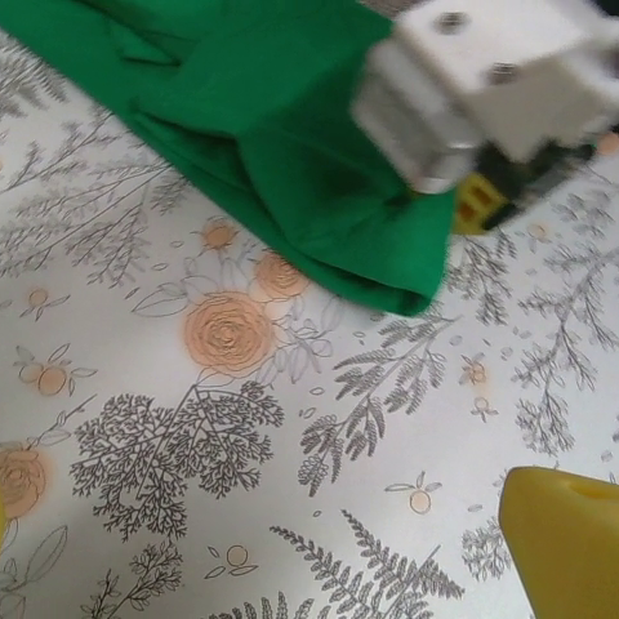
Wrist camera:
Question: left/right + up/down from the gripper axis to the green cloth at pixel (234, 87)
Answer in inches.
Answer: 0.2in left / 2.5in up

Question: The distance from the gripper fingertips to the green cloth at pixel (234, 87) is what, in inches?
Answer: 9.2in

